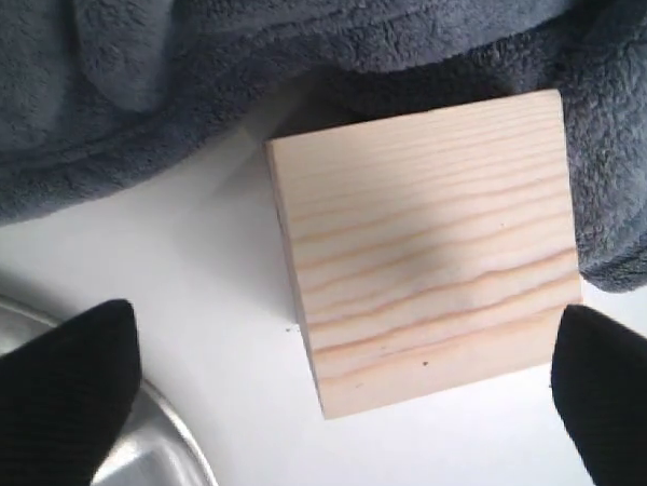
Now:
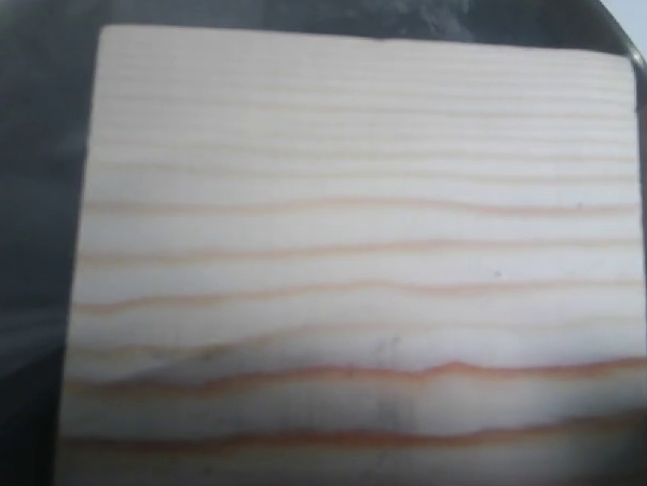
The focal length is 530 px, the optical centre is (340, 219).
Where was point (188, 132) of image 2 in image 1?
out of view
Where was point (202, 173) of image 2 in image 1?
out of view
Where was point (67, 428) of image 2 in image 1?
on the gripper
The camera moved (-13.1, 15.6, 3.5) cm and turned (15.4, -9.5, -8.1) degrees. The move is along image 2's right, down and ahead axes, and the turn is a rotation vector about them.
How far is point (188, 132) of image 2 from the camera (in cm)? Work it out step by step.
Match in image 1: out of view, so can't triangulate
Estimated depth ≈ 6.8 cm
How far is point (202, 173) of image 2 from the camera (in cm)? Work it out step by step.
Match in image 1: out of view, so can't triangulate
Estimated depth ≈ 6.8 cm
